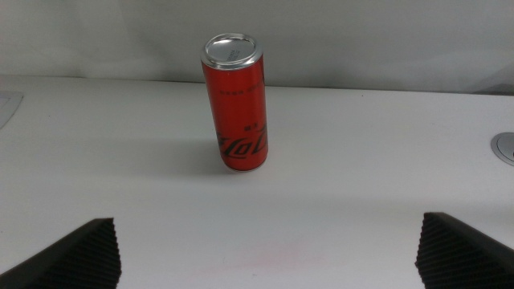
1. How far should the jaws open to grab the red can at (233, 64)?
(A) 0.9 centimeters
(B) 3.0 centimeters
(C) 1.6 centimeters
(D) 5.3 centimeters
D
